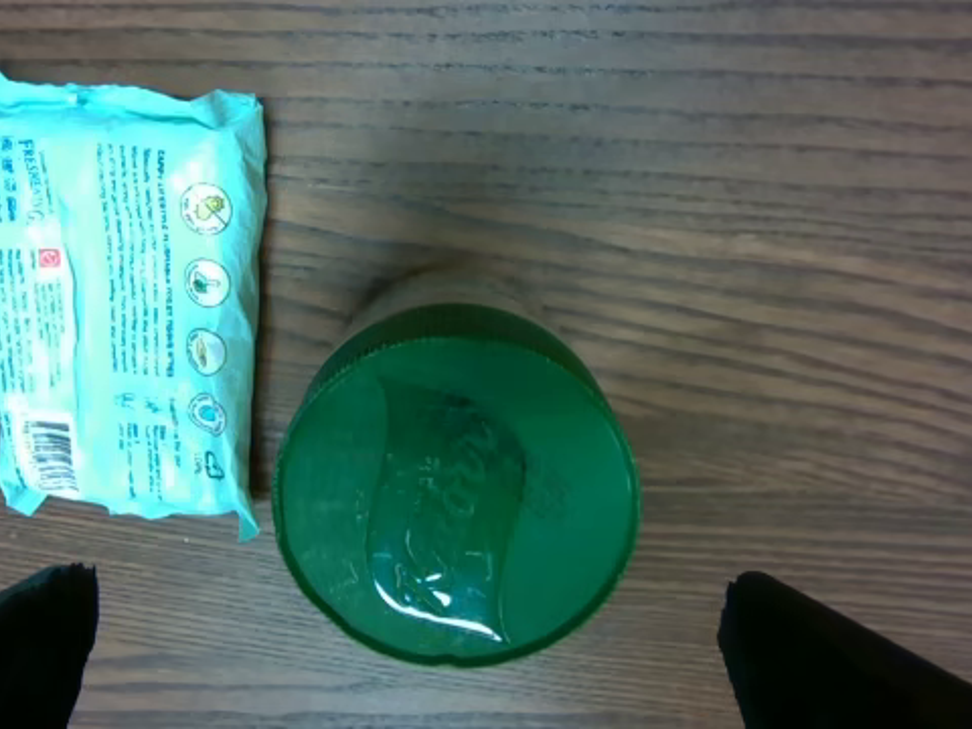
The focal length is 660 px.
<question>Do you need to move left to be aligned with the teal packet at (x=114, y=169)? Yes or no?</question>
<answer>Yes.</answer>
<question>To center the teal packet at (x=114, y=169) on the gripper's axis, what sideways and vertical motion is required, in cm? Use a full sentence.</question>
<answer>The sideways and vertical offset from the gripper's axis to the teal packet at (x=114, y=169) is 7.3 cm to the left and 4.7 cm up.</answer>
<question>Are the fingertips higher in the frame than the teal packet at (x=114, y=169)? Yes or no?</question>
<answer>No.</answer>
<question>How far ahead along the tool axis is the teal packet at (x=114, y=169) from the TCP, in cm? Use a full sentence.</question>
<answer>The approach-axis offset between the TCP and the teal packet at (x=114, y=169) is 9.3 cm.</answer>
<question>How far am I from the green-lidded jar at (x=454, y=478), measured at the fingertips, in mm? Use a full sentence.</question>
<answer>Right now, the green-lidded jar at (x=454, y=478) is 20 mm from the gripper tips.</answer>
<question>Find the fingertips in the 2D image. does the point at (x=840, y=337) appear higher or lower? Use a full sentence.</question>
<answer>The point at (x=840, y=337) is higher in the 2D image.</answer>
